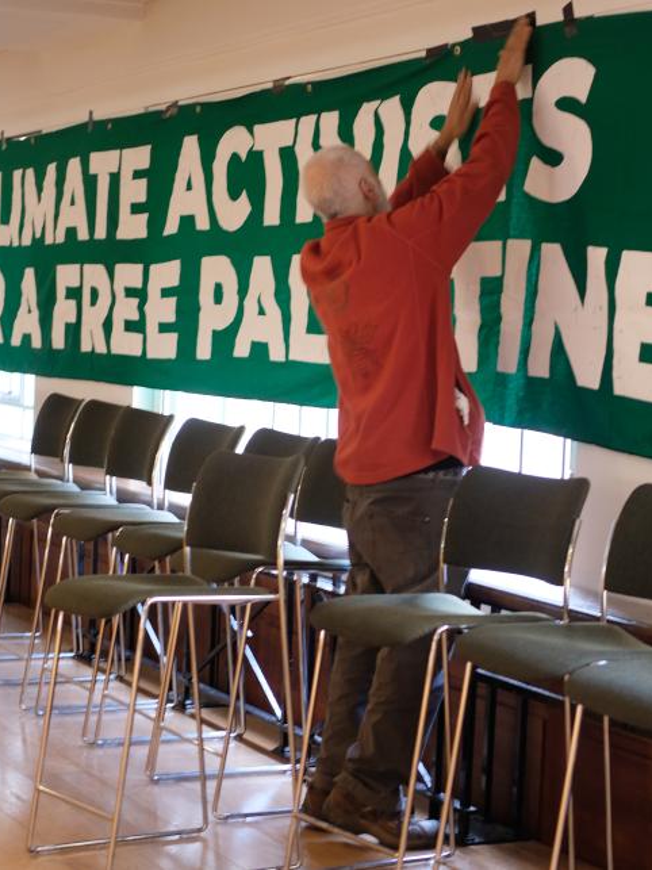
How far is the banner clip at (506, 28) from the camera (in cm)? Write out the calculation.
Edge pixels: (469, 37), (536, 20)
Actual size ≈ 20.0 cm
Size in pixels = √((536 - 469)² + (37 - 20)²) = 69 px
Focal length ≈ 1580 px
Depth = focal length · actual size / size in pixels = 1580 · 20.0 / 69 = 458.0 cm
